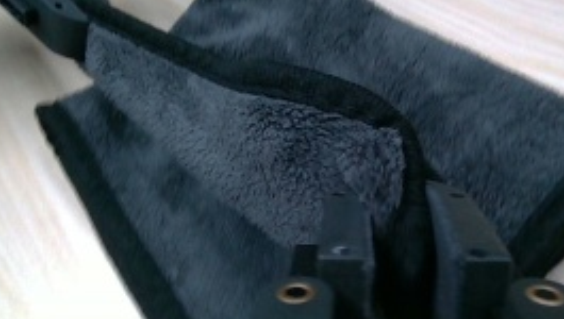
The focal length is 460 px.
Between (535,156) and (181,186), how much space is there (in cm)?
11.8

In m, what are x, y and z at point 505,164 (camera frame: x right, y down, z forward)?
(0.058, 0.001, 0.114)

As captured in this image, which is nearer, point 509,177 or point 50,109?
point 509,177

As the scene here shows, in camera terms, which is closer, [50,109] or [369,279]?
[369,279]

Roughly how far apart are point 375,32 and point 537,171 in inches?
3.56

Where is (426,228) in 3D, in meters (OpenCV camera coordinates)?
(0.028, 0.013, 0.087)

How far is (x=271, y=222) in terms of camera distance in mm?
129

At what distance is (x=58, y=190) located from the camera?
0.210 meters

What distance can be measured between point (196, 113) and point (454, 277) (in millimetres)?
100

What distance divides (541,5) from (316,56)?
0.387 feet

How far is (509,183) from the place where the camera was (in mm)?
108

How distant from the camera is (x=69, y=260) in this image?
0.183 m

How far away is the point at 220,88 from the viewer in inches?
5.28

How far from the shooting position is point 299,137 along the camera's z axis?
4.46 inches

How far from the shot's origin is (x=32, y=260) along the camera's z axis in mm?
187

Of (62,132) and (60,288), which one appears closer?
(60,288)

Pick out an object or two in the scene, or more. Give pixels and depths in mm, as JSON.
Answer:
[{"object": "towel", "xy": [324, 143], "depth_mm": 108}]

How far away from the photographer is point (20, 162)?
22.9 centimetres
